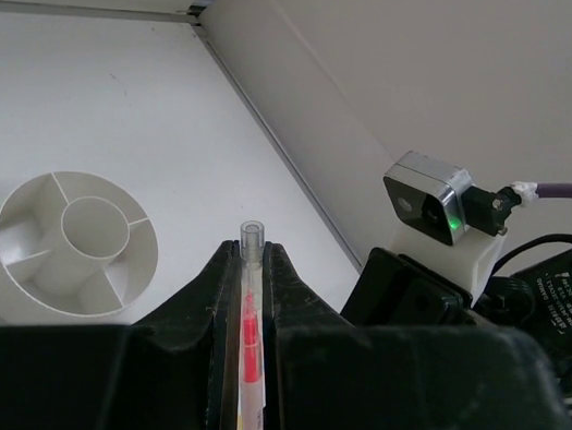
Measured from the camera, point (97, 162) is 21 in away.
In this image, the depth of point (158, 121) is roughly 26 in.
From the lens, point (490, 172) is about 29 in away.
The camera's distance to point (153, 48) is greater than its distance to point (195, 423) by 26 in.
The Euclidean distance from point (97, 162) to point (158, 121) measures 6 in.
Point (528, 105) appears at a camera distance of 27 in.
